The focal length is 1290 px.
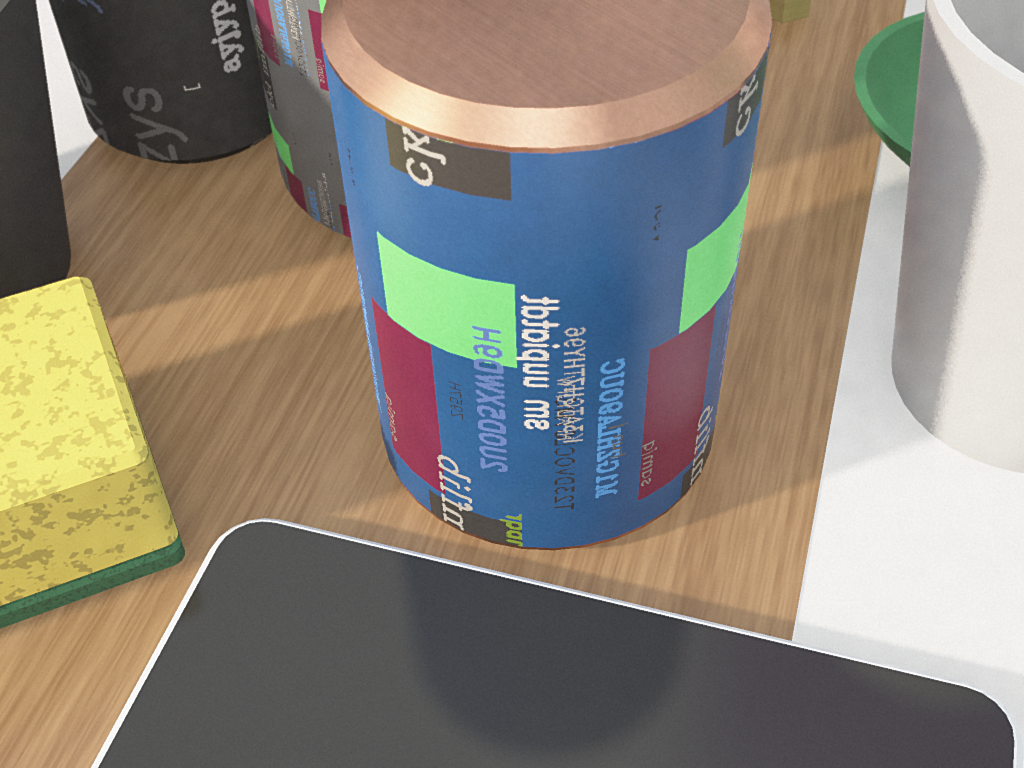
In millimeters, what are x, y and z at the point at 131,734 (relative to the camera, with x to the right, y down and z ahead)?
(-69, 64, 234)

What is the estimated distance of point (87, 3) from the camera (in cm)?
31.7

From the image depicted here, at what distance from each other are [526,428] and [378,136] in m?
0.063

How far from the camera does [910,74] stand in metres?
0.362

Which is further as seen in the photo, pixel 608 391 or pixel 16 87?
pixel 16 87

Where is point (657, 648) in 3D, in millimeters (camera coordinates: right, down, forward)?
(27, 50, 243)

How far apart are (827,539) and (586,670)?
0.063 meters

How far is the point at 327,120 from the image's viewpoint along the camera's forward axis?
0.987 feet

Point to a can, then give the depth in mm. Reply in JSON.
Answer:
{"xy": [546, 246], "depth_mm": 202}

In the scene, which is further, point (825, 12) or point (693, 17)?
point (825, 12)

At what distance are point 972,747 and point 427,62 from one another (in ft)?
0.495

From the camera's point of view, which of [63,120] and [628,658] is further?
[63,120]

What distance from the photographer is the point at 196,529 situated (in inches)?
10.80

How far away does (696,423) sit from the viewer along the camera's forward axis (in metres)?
0.256

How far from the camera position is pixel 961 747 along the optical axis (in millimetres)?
228

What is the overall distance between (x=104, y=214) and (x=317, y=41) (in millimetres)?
94

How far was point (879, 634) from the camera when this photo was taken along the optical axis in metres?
0.254

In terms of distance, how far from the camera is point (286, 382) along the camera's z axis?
30.2cm
